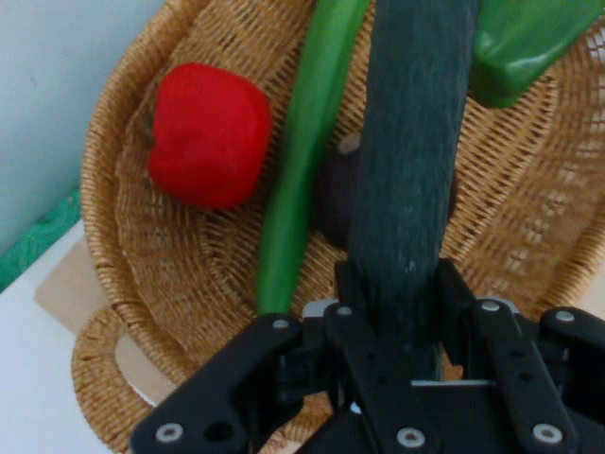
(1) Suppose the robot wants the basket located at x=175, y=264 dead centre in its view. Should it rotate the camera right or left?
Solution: Left.
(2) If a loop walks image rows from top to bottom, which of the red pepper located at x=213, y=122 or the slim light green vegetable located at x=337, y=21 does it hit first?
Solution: The slim light green vegetable.
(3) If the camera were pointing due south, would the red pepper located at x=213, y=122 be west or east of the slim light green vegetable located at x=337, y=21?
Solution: East.
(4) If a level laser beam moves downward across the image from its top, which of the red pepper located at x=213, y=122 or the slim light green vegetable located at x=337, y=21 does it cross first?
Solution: The slim light green vegetable.
